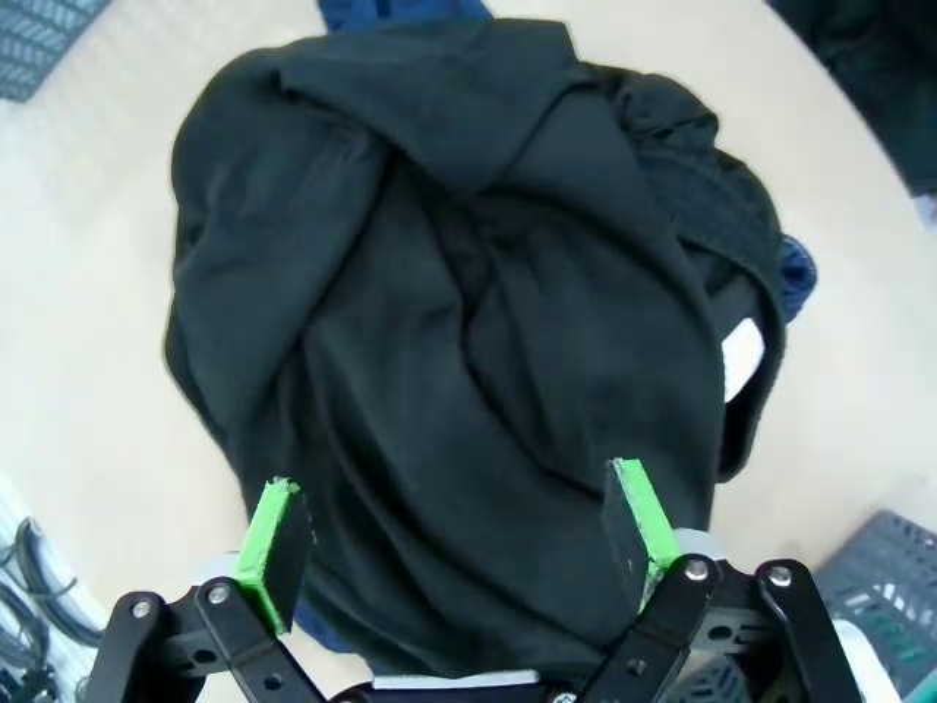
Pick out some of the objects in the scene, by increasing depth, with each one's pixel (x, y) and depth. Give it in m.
- black garment: [431, 279]; 0.157 m
- blue garment: [800, 276]; 0.195 m
- blue garment: [306, 618]; 0.236 m

